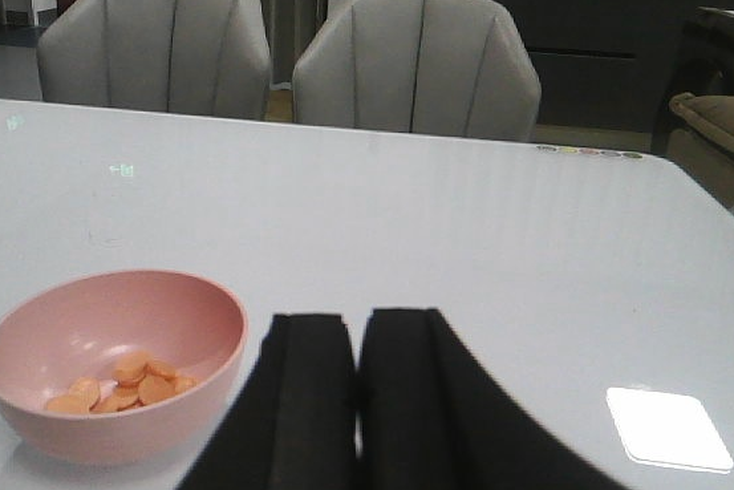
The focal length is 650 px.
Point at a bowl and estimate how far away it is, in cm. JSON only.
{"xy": [72, 329], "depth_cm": 39.8}
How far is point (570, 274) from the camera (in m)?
0.56
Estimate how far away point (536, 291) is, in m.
0.53
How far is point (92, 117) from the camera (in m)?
0.90
